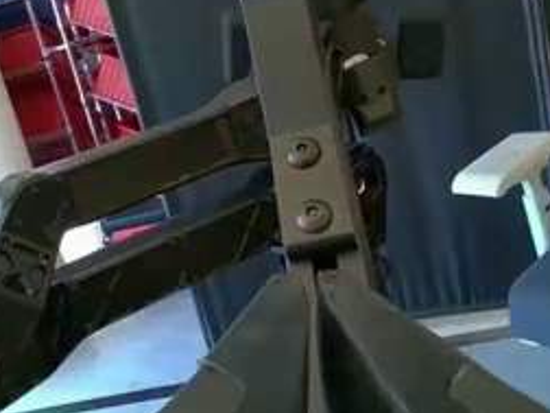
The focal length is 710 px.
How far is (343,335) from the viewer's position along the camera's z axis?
86 mm

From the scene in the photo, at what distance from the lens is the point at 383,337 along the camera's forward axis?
0.082 meters

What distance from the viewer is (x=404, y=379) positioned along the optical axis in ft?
0.236

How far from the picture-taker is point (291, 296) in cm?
9.4

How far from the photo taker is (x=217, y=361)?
7.4 centimetres

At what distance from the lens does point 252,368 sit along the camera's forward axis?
2.84 inches

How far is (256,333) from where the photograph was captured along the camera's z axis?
0.081 metres

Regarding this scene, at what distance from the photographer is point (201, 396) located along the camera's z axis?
6.7 cm
